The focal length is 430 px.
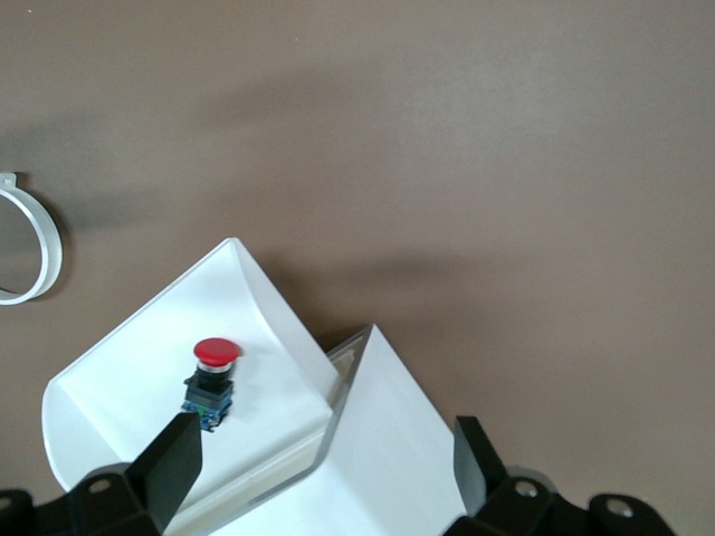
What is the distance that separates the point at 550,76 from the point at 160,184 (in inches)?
18.19

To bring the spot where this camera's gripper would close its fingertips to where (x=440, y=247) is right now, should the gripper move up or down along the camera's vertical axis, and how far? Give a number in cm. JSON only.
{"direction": "up", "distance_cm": 8.6}

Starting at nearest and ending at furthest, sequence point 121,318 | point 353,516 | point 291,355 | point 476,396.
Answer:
point 353,516
point 291,355
point 476,396
point 121,318

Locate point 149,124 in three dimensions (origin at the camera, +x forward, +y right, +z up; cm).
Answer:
(51.7, -25.4, 17.5)

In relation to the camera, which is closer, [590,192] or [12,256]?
[590,192]

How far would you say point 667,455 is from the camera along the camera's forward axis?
51.1cm

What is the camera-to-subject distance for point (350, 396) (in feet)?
1.16

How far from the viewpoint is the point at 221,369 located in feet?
1.25

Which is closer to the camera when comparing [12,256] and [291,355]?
[291,355]

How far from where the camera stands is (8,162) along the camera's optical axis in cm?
55.5

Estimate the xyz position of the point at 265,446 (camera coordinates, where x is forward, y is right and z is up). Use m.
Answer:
(0.414, -0.091, -0.170)

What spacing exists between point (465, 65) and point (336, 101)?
142 millimetres

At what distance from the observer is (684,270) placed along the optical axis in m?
0.46

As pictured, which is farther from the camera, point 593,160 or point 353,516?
point 593,160

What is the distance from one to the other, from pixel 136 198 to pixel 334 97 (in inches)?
10.96

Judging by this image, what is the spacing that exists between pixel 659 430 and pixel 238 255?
0.52 m

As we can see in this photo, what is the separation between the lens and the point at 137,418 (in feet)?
1.40

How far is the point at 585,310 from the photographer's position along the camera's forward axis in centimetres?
48.9

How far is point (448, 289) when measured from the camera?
50.8 centimetres

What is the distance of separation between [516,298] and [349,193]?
0.23 meters

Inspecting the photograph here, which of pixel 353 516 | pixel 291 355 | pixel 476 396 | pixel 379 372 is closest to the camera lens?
pixel 353 516

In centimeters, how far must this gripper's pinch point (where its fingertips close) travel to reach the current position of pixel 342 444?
15.1

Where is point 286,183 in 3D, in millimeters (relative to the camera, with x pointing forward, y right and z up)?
(509, -87, 101)

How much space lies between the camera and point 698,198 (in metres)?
0.45

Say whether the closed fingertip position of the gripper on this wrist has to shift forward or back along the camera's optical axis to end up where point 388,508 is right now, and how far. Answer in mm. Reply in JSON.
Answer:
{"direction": "forward", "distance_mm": 138}

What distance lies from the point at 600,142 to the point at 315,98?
0.31 m

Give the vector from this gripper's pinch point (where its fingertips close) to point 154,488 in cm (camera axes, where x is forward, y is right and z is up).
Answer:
(-4.7, -4.5, 0.0)
